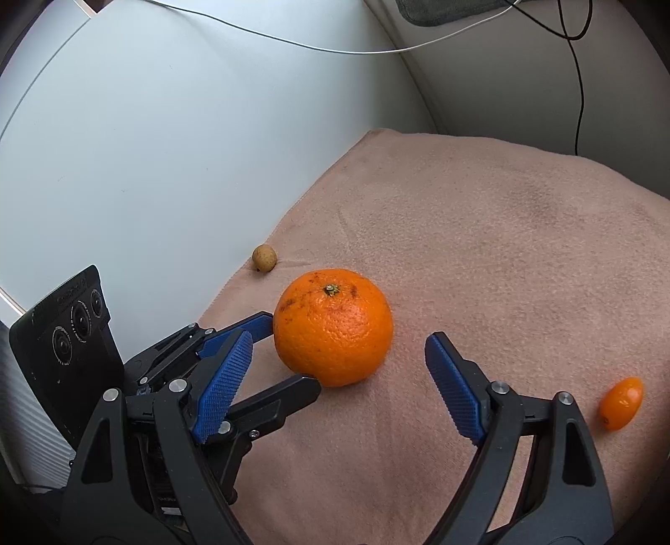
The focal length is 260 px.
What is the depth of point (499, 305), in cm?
12.8
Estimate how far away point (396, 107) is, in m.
0.345
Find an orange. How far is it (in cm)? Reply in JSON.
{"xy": [333, 322], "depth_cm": 13.1}
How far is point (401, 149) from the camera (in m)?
0.269
